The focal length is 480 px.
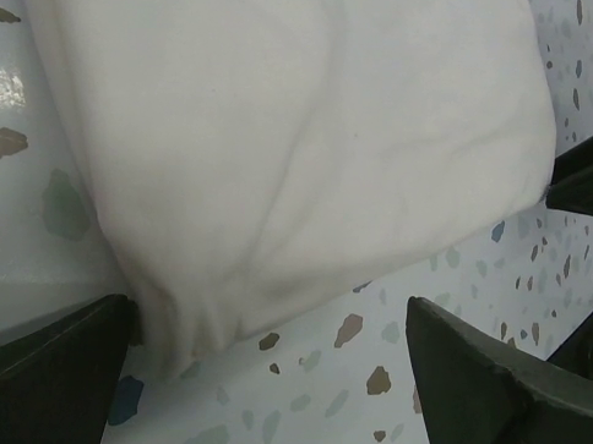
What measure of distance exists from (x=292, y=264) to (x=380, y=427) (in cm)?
12.0

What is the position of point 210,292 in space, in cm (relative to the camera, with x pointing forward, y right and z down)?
(14.7, -2.7, 2.2)

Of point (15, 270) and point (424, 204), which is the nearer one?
point (15, 270)

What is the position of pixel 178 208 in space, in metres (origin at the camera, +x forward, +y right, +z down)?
(0.135, -0.034, -0.004)

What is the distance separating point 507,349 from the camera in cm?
10.0

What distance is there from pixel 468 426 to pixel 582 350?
39.1cm

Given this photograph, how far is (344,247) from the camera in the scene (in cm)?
19.3

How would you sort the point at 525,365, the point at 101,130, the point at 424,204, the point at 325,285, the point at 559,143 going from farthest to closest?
the point at 559,143, the point at 424,204, the point at 325,285, the point at 101,130, the point at 525,365

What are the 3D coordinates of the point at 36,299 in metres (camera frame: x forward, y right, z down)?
(0.134, -0.074, 0.022)

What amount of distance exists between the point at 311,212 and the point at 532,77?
0.189 m

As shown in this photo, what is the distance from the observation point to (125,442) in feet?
0.503

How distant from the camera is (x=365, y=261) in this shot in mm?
202

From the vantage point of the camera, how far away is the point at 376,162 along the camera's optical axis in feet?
0.691

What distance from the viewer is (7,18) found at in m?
0.127

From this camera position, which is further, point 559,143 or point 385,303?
point 559,143

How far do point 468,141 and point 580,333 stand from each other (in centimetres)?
27.8

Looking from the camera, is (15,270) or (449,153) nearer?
(15,270)

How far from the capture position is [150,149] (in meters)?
0.128

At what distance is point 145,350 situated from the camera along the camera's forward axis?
6.17 inches

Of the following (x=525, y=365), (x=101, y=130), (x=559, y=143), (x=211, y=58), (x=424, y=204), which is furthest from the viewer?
(x=559, y=143)

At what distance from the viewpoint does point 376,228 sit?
0.206 meters

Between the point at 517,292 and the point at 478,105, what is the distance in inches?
6.06

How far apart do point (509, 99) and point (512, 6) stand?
0.055 meters
